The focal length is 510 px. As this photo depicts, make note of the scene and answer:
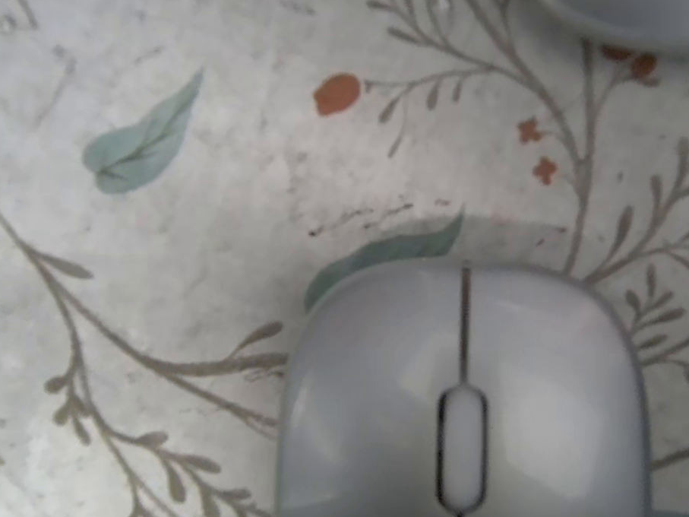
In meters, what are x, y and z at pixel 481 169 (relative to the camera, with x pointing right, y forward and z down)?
(0.023, 0.082, -0.014)

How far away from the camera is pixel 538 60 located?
78 millimetres

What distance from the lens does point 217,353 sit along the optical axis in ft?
0.32

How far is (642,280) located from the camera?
0.250ft

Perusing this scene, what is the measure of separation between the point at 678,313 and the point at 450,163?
0.04m

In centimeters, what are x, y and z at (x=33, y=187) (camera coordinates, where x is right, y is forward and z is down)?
(-5.0, 10.3, -1.1)

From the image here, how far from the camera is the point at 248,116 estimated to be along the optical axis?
0.09 metres

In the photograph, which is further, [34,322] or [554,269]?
[34,322]

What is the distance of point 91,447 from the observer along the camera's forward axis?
106 millimetres

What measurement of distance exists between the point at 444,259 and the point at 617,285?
0.097 ft

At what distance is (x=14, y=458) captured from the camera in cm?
11.0

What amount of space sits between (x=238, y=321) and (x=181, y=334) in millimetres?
11

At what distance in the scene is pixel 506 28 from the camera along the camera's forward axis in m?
0.08

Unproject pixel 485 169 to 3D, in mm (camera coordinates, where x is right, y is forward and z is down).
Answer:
(24, 82, -14)

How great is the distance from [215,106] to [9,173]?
0.04m

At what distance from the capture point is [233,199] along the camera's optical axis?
0.307 ft

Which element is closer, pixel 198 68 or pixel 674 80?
pixel 674 80

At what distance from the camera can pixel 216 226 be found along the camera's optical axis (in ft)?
0.31

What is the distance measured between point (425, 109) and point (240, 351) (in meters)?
0.05

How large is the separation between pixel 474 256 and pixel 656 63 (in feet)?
0.13
